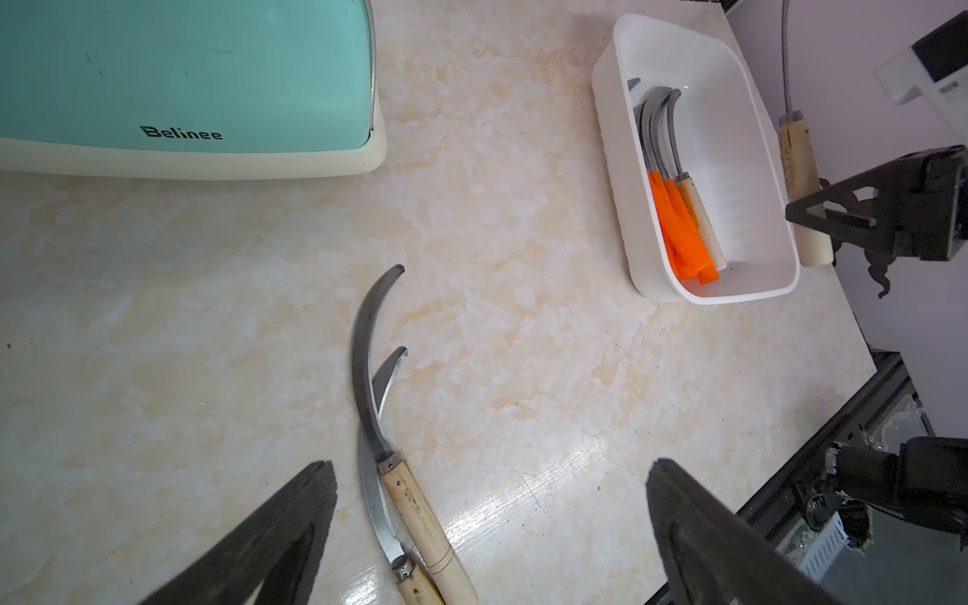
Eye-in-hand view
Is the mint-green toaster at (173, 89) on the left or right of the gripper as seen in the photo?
left
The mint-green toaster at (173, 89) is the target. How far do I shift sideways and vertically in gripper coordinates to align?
left by 0.188 m / up by 0.096 m
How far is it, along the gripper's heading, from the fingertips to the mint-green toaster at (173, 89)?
around 0.168 m
